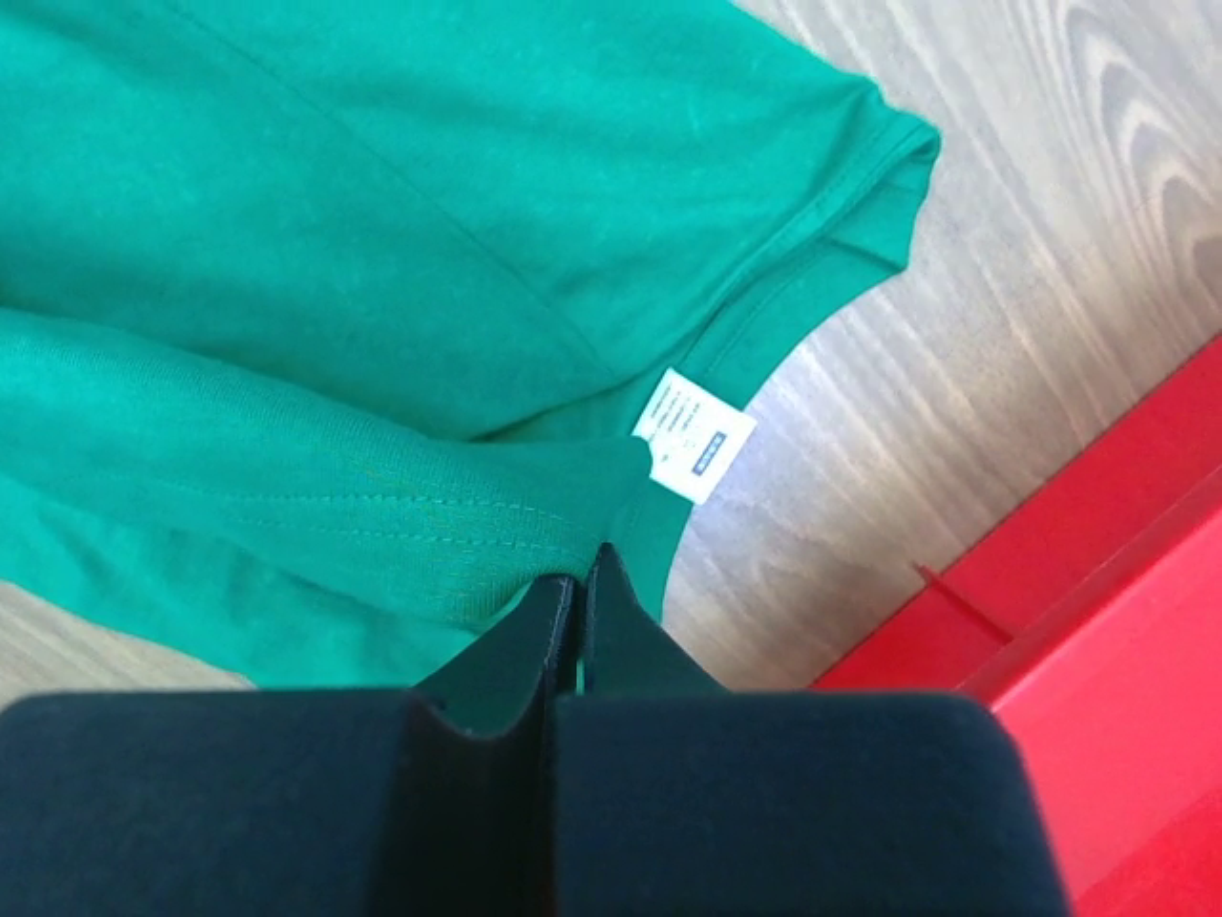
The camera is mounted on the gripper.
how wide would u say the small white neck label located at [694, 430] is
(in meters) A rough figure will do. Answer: Around 0.03 m.
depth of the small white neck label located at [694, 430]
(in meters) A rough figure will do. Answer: Around 0.23 m.
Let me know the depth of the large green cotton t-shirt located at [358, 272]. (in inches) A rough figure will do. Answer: Around 8 in.
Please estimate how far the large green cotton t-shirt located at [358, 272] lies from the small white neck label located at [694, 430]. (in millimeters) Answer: Around 105 mm.
